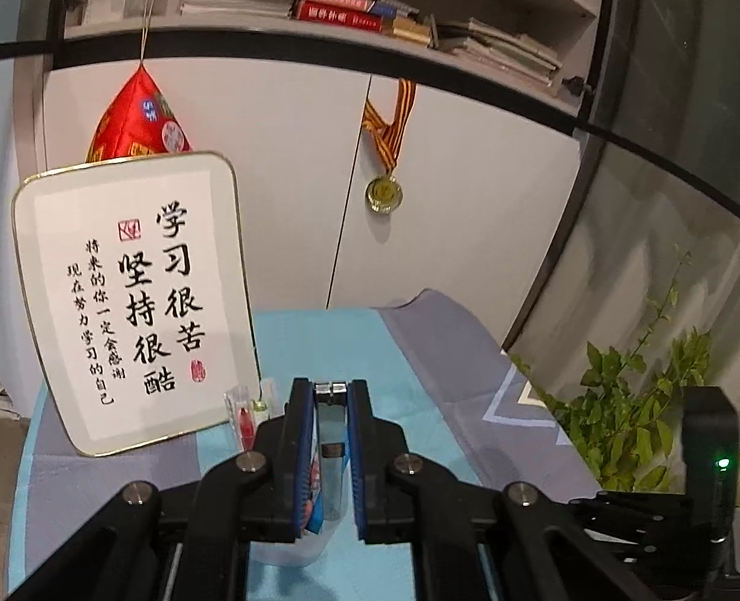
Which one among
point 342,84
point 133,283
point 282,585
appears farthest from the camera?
point 342,84

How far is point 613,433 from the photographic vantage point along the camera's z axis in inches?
22.94

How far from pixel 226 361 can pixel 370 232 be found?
42.5 centimetres

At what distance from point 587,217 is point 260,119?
30.95 inches

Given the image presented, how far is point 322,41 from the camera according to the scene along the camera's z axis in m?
0.462

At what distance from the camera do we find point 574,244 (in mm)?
857

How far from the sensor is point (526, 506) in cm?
6.4

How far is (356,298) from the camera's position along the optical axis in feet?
2.472

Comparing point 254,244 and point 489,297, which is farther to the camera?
point 489,297

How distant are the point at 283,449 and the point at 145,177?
25.6cm

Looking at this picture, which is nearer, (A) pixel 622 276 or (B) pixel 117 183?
(B) pixel 117 183

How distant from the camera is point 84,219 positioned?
21.3cm

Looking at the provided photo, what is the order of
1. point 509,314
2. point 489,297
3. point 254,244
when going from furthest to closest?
point 509,314
point 489,297
point 254,244

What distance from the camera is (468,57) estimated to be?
635 millimetres

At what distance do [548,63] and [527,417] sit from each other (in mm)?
784

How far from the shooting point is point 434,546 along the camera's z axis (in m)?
0.056

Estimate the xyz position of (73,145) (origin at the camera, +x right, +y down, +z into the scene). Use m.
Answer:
(-0.447, -0.240, 0.392)

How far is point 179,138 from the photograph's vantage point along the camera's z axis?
1.336ft

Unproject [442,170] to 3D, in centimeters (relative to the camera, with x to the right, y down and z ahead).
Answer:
(13.6, -23.6, 63.9)

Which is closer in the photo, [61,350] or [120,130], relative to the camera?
[61,350]

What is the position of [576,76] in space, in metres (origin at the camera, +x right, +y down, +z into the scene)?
(0.493, -0.509, 0.642)

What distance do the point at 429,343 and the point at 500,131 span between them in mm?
436

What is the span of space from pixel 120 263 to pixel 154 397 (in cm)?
11.7
